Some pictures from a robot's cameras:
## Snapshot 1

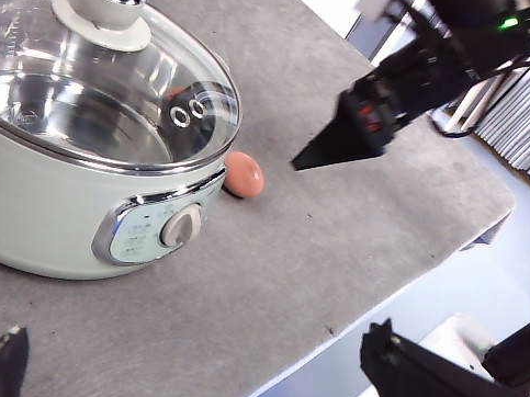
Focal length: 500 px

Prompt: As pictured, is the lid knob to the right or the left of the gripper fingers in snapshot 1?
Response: left

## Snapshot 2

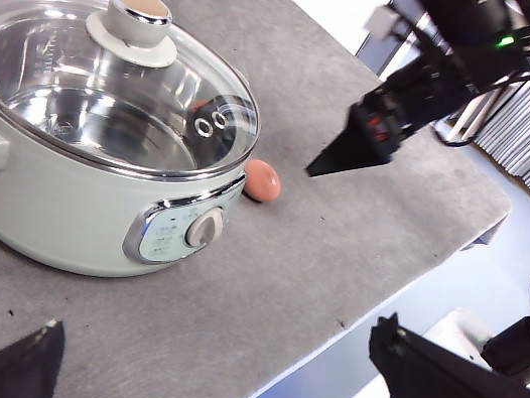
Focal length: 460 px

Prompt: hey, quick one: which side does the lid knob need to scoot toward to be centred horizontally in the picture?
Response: right

